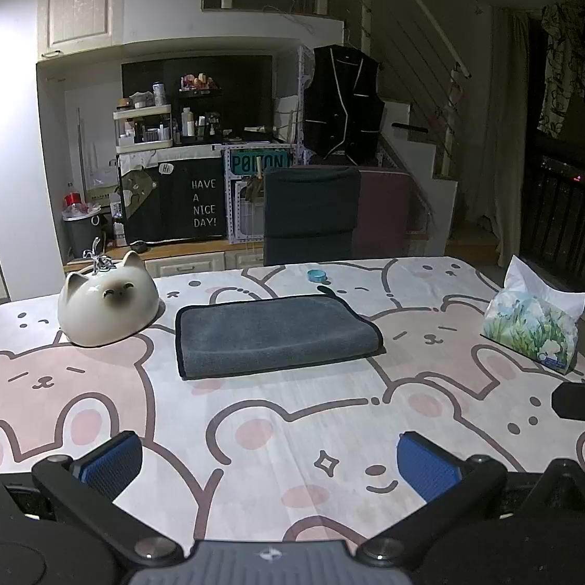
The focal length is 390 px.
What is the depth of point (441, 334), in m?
0.629
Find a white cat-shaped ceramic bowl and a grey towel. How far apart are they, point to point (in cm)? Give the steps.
White cat-shaped ceramic bowl: pixel (107, 306), depth ~ 56.4 cm
Grey towel: pixel (243, 337), depth ~ 58.9 cm
Difference in the image plane ~ 21.6 cm
Depth difference = 58.9 - 56.4 = 2.5 cm
Straight-line distance = sqrt(difference in the image plane**2 + depth difference**2) = sqrt(21.6**2 + 2.5**2) = 21.7 cm
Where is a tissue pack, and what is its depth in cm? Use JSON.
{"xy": [531, 318], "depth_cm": 54.4}
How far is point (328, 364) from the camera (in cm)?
56.0
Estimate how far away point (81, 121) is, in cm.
198.8
